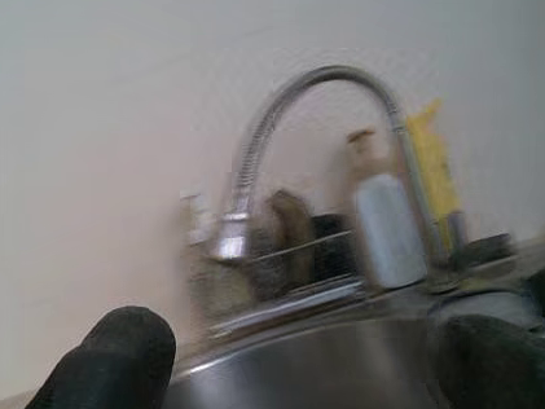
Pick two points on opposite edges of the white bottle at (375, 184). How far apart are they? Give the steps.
True size ≈ 18.9 cm
Edge pixels: (361, 130), (402, 285)
Apparent size = √((402 - 361)² + (285 - 130)²) = 160 px
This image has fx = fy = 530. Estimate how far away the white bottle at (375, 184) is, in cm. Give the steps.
Distance = focal length × true size / apparent size = 530 × 18.9 / 160 = 62.6 cm
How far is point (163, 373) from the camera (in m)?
0.098
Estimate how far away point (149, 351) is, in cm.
8.9
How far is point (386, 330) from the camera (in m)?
0.547
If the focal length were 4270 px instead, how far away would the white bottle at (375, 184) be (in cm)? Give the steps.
Distance = focal length × true size / apparent size = 4270 × 18.9 / 160 = 504.4 cm
